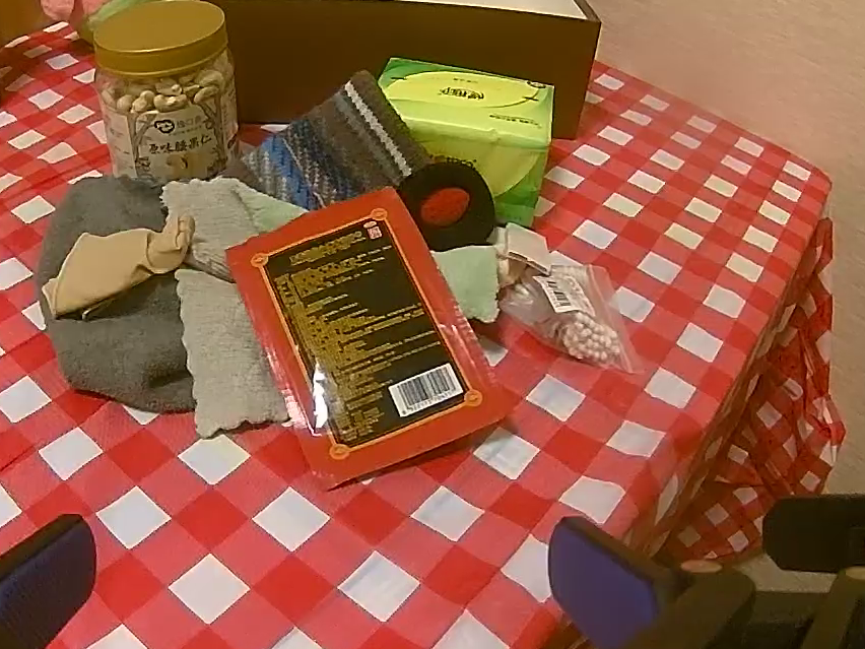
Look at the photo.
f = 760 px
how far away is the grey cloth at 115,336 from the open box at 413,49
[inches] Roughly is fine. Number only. 14
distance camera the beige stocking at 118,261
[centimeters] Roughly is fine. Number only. 43
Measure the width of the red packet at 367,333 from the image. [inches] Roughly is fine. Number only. 4
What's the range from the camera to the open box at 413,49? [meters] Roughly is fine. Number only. 0.59
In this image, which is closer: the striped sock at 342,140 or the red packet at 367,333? red packet
